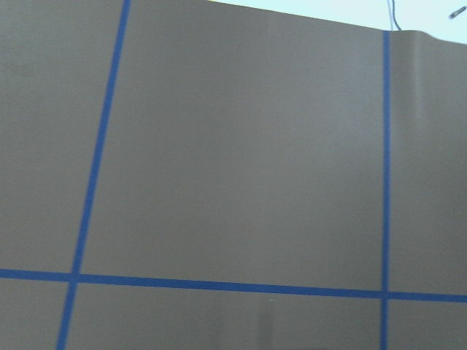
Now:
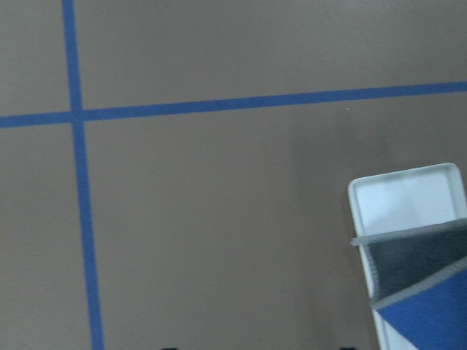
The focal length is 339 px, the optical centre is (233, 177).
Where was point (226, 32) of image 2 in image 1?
[196, 229]
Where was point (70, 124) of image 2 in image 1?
[67, 283]
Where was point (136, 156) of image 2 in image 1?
[110, 315]
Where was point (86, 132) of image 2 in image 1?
[78, 291]
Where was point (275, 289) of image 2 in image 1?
out of view
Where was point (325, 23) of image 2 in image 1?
[268, 232]
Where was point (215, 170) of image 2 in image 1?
[166, 334]
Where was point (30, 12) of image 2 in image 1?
[58, 193]
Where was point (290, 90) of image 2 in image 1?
[233, 279]
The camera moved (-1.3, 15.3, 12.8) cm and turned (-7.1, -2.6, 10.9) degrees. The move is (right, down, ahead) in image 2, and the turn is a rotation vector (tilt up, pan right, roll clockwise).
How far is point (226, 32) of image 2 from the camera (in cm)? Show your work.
Same point in image 1: (196, 229)
Lens distortion: small
Corrected for the turn = (196, 229) rotated by (7.1, 2.6, -10.9) degrees = (218, 191)
Shift in y = 191 - 32 = 159 px
Pixels from centre = 191 - 177 = 14 px
Depth = (focal length * move down - pixels from centre * move ahead) / shift = (339 * 15.3 - 14 * 12.8) / 159 = (5186.7 - 179.2) / 159 = 5007.5 / 159 = 31.5 cm
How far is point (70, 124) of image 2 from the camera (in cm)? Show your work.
Same point in image 1: (67, 283)
Lens distortion: small
Corrected for the turn = (67, 283) rotated by (7.1, 2.6, -10.9) degrees = (109, 263)
Shift in y = 263 - 124 = 139 px
Pixels from centre = 263 - 177 = 86 px
Depth = (focal length * move down - pixels from centre * move ahead) / shift = (339 * 15.3 - 86 * 12.8) / 139 = (5186.7 - 1100.8) / 139 = 4085.9 / 139 = 29.4 cm
